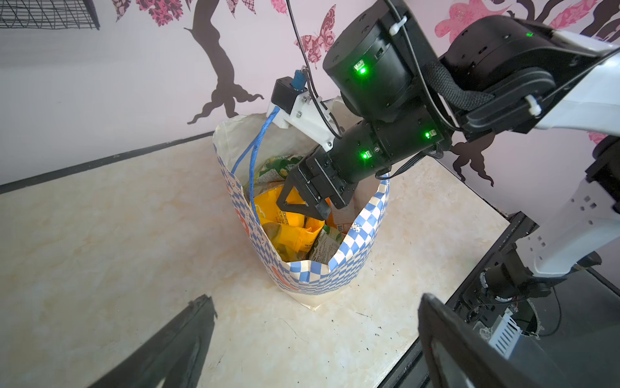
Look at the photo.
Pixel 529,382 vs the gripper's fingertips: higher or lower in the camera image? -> Lower
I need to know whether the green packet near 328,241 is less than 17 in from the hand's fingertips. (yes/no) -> Yes
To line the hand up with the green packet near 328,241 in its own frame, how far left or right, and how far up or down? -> Right by 0.9 in, down by 4.6 in
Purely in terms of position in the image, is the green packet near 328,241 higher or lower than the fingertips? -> Higher
